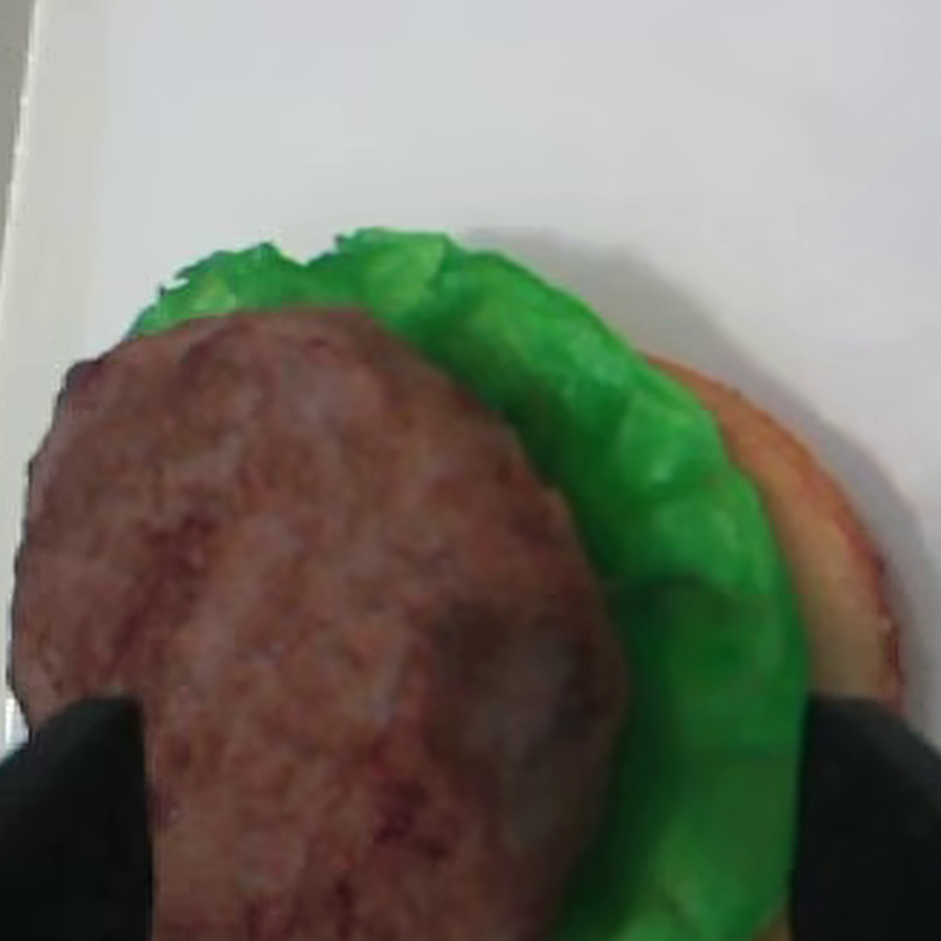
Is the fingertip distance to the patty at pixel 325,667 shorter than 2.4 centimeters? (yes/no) no
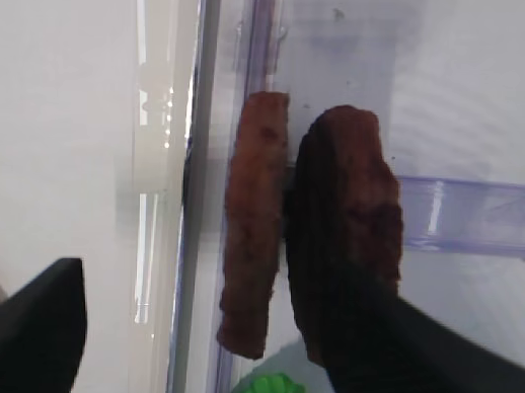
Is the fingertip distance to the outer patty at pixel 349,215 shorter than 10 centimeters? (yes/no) yes
